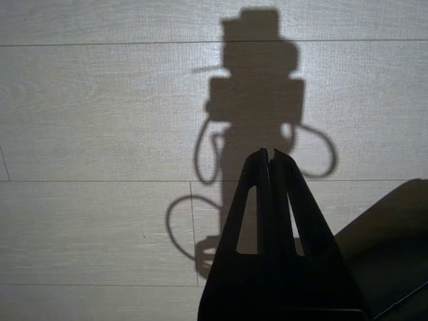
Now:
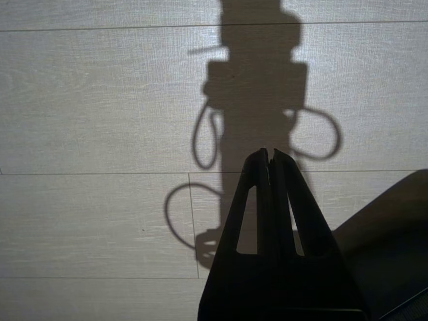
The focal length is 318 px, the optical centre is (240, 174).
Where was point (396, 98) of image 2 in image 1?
[388, 111]
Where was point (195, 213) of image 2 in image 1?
[196, 220]
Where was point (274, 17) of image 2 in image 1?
[272, 35]
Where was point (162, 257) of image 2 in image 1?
[163, 264]
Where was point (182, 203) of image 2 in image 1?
[183, 211]
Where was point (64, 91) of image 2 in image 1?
[74, 102]
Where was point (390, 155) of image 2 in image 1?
[383, 165]
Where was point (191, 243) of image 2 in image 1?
[191, 252]
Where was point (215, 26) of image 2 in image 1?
[217, 42]
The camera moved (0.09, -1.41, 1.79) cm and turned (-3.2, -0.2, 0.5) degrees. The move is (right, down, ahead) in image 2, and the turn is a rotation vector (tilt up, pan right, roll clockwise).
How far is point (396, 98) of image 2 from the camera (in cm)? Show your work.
Same point in image 1: (388, 111)
Lens distortion: small
Corrected for the turn = (388, 111) rotated by (3.2, 0.2, -0.5) degrees = (391, 91)
Disparity in y = 91 - 98 = -7 px, too small to triangulate
Depth by eye ≈ 41.5 cm
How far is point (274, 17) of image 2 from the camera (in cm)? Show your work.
Same point in image 1: (272, 35)
Lens distortion: small
Corrected for the turn = (272, 35) rotated by (3.2, 0.2, -0.5) degrees = (273, 13)
Disparity in y = 13 - 17 = -4 px, too small to triangulate
Depth by eye ≈ 38.2 cm
